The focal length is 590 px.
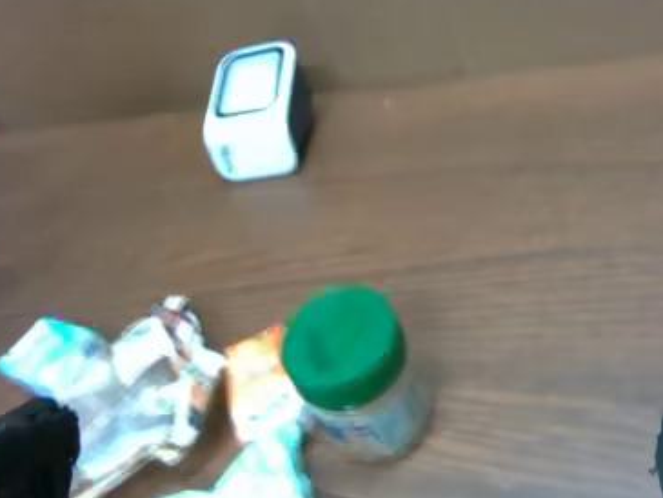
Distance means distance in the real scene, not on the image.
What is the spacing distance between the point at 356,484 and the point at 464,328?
0.119 meters

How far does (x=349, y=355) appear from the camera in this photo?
30.1 cm

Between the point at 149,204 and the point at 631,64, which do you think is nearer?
the point at 631,64

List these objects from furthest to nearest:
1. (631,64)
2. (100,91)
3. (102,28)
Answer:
1. (100,91)
2. (102,28)
3. (631,64)

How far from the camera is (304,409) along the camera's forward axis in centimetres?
36.1

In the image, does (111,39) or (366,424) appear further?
(111,39)

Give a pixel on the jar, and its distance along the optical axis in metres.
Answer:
(346, 368), 0.296 metres

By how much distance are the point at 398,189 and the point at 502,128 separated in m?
0.116

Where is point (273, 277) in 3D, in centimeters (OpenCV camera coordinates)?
(-4.6, 2.3, 49.2)

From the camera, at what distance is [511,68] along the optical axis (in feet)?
1.945

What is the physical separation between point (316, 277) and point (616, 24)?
1.207 feet

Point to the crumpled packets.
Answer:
(148, 382)

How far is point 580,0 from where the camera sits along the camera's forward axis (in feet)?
1.706

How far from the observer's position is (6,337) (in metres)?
0.559

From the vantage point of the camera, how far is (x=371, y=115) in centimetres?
62.4

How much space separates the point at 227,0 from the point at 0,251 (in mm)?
375

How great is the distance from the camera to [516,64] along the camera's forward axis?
58.9 cm

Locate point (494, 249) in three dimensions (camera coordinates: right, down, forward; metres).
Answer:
(0.121, 0.001, 0.428)

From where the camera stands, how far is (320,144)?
0.615 metres
